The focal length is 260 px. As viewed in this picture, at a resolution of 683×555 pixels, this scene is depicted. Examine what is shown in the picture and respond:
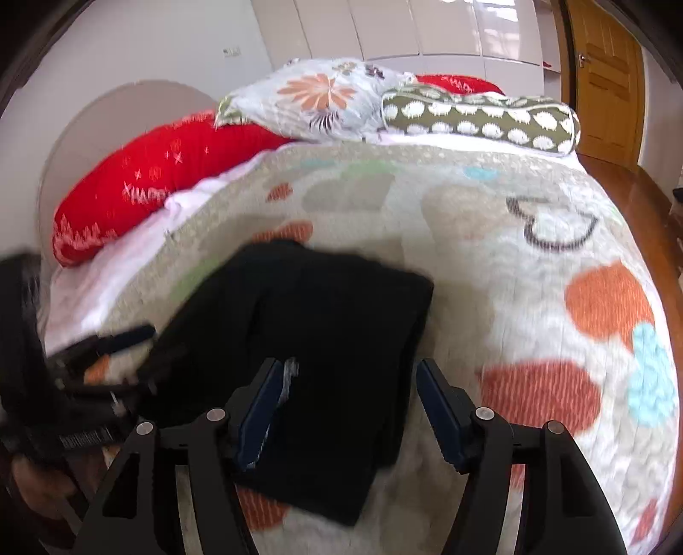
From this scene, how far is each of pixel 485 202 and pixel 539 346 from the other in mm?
182

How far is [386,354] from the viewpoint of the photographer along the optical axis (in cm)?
13.2

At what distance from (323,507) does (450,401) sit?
92 mm

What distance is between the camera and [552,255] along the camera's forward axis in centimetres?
18.3

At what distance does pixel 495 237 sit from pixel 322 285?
17.3 centimetres

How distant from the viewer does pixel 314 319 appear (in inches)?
6.01

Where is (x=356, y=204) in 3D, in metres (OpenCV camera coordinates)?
(0.010, -0.110, 0.310)

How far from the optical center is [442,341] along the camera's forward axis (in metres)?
0.168

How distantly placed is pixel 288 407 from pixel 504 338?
14.3cm

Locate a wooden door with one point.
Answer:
[602,77]

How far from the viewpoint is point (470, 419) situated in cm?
7.2

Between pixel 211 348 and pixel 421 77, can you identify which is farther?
pixel 421 77

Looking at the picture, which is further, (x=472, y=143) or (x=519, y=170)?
(x=472, y=143)

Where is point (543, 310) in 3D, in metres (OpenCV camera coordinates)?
(0.143, 0.012, 0.154)

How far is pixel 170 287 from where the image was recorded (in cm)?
29.9

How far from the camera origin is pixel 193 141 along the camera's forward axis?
0.515 metres

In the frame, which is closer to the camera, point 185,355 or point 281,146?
point 185,355

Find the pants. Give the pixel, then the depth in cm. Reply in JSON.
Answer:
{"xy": [325, 350], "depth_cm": 14.3}

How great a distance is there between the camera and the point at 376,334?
13.9 centimetres
